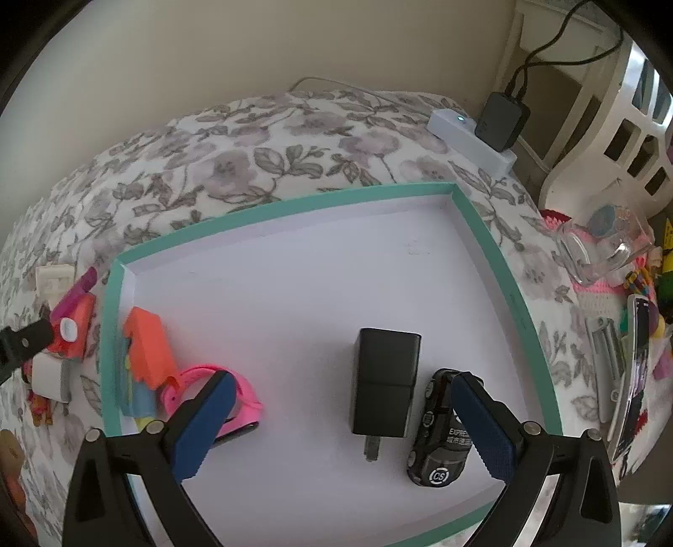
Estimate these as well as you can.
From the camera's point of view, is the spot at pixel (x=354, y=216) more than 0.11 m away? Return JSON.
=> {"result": true}
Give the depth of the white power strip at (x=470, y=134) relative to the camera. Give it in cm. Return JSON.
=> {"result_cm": 23.0}
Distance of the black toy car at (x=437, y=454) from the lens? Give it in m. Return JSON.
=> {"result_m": 0.110}
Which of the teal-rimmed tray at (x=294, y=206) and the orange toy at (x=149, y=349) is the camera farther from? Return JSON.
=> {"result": "teal-rimmed tray"}
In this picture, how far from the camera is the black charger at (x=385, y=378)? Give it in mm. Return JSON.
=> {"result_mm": 112}
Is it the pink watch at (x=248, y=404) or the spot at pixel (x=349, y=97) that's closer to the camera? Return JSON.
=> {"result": "pink watch at (x=248, y=404)"}
